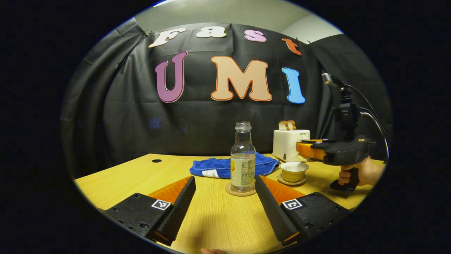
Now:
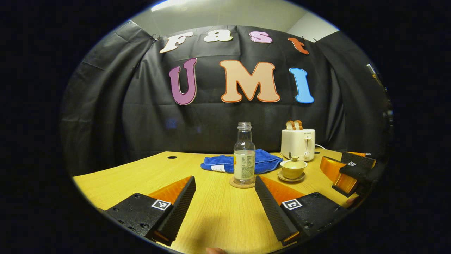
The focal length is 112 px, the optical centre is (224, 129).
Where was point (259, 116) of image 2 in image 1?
[251, 115]
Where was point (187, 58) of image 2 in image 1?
[176, 52]
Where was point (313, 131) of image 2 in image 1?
[307, 131]
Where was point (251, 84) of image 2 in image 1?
[242, 82]
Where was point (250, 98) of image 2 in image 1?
[241, 96]
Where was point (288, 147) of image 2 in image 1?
[281, 148]
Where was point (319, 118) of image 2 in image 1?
[310, 118]
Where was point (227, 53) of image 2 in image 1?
[219, 49]
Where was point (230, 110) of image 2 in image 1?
[220, 109]
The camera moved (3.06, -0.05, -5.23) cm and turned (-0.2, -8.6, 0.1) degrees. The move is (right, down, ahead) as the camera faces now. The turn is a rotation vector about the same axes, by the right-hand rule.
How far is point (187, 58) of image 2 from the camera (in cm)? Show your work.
In image 1: (176, 52)
Lens distortion: too large to triangulate
Estimated depth ≈ 65.3 cm
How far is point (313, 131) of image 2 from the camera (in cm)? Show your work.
In image 1: (307, 131)
Lens distortion: too large to triangulate
Estimated depth ≈ 40.2 cm
